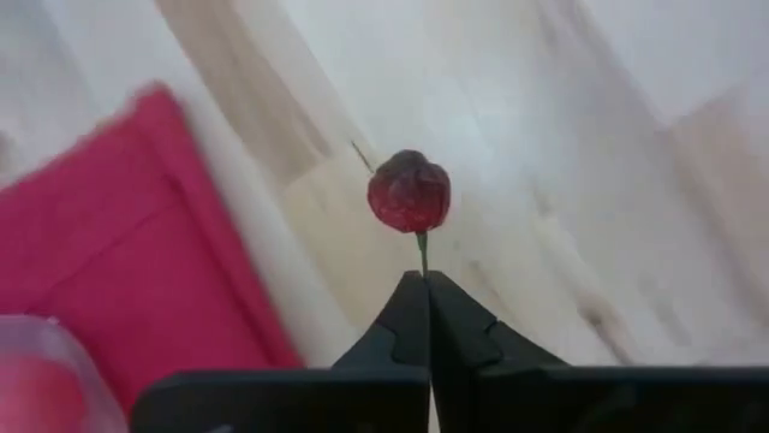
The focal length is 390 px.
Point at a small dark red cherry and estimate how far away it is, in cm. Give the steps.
Position in the image: (409, 194)
Endpoints: (393, 228), (449, 181)
Size in the image = √((449 - 393)² + (228 - 181)²) = 73 px
Actual size ≈ 1.9 cm
Depth = focal length × actual size / size in the image = 390 × 1.9 / 73 = 10.2 cm
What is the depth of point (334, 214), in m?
0.143
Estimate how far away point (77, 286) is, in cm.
15.9
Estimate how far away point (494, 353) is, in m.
0.062
